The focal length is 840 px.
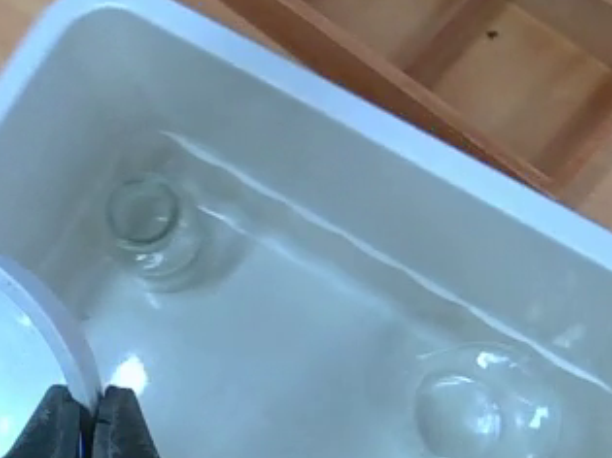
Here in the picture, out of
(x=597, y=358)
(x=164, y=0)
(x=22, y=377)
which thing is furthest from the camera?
(x=597, y=358)

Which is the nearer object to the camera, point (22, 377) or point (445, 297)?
point (22, 377)

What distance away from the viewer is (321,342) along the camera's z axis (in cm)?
41.7

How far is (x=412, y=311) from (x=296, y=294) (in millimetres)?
56

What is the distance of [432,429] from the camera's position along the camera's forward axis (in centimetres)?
40.8

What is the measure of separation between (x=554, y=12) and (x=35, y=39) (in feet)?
0.85

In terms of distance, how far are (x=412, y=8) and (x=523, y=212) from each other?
200 mm

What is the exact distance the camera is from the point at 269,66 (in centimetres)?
29.8

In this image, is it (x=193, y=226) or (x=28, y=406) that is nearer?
(x=28, y=406)

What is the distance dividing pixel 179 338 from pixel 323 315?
72 millimetres

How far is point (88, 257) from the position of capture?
41.5cm

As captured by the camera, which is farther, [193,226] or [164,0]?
[193,226]

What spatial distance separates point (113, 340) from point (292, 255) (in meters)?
0.10

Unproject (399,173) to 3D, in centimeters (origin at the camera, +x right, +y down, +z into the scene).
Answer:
(3.1, -1.9, 30.7)

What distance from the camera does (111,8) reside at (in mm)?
302

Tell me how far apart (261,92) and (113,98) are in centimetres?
8.0

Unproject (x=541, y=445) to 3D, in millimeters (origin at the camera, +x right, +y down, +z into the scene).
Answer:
(105, 100, 406)

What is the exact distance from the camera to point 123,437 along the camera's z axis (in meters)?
0.11

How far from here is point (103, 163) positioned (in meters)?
0.38

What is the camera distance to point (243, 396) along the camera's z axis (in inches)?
16.13

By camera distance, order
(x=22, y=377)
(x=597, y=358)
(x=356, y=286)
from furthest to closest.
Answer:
(x=356, y=286)
(x=597, y=358)
(x=22, y=377)

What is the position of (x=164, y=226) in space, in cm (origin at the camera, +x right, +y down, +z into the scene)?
(-6.1, -0.1, 35.4)

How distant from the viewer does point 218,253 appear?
0.43m
